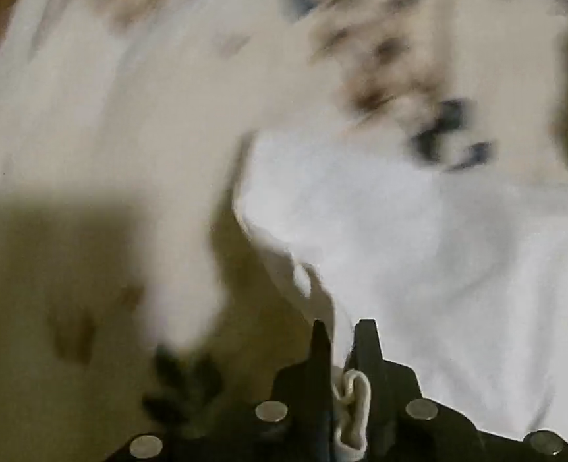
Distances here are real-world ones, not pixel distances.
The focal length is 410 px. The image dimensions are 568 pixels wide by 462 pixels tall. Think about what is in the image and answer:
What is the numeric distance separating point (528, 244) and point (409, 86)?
0.363 ft

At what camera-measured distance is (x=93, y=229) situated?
160 mm

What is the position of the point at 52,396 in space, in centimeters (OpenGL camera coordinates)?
(-9.7, -6.7, -13.5)

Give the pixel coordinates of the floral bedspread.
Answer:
(8, 9)

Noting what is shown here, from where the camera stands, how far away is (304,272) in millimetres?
138

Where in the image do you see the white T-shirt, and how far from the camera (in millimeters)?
(502, 266), 170 millimeters

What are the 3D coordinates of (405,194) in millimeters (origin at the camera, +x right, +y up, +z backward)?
(56, 17, -180)

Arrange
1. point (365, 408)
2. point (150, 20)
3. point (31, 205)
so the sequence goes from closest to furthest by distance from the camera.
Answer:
point (365, 408) → point (31, 205) → point (150, 20)

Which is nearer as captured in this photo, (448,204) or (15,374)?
(15,374)

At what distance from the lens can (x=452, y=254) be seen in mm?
172

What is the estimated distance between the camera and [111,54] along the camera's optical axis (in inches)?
7.41

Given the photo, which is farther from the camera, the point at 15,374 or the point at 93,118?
the point at 93,118

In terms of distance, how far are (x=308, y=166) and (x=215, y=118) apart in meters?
0.051

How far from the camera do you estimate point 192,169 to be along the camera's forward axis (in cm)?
17.5

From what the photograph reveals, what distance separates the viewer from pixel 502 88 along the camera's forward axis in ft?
0.749

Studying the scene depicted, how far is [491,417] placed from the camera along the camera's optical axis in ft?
0.483

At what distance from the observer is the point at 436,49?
0.747 ft

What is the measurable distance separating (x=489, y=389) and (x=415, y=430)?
10.7cm

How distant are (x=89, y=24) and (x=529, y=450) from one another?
0.865 feet
